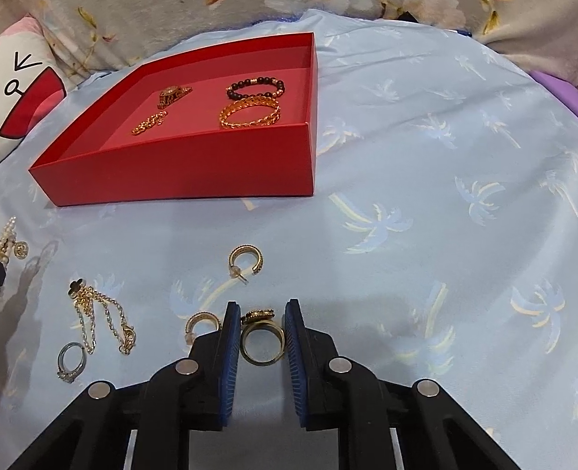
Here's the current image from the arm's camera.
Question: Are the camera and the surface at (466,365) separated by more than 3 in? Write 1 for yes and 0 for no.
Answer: 1

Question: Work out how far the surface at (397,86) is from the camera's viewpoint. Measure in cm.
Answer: ~27.1 cm.

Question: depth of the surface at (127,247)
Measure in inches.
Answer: ~6.5 in.

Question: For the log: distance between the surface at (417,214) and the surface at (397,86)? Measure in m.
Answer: ~0.192 m.

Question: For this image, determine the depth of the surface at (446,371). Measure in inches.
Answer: ~4.0 in.

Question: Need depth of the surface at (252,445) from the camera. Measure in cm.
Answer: ~9.1 cm.

